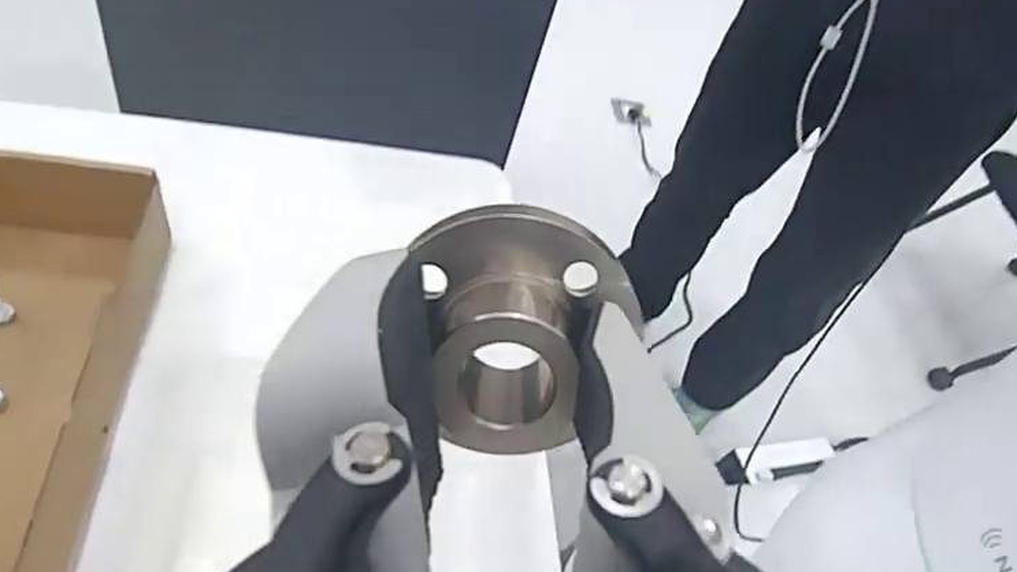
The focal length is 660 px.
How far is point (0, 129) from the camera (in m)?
0.514
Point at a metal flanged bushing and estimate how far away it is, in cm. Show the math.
Pixel: (529, 277)
Edge pixels: (513, 205), (551, 446)
Apparent size = √((551 − 513)² + (446 − 205)²) = 244 px
Actual size ≈ 5.1 cm
Distance = focal length × actual size / apparent size = 660 × 5.1 / 244 = 13.8 cm
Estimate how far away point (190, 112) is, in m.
1.222
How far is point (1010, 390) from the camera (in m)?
0.269
